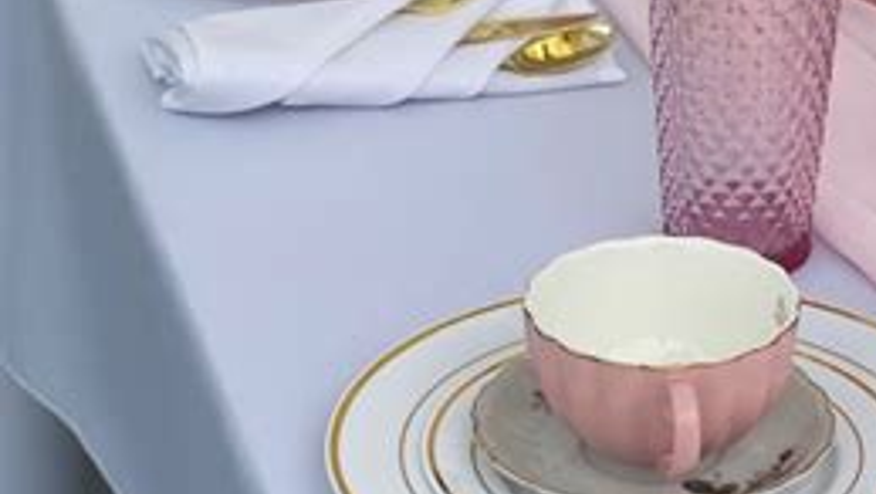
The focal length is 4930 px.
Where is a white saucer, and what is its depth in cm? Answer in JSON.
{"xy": [644, 488], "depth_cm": 186.1}
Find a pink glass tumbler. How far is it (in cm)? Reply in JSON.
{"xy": [742, 52], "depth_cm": 206.8}
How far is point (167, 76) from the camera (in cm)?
226.3
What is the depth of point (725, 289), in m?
1.948
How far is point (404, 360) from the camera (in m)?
1.972
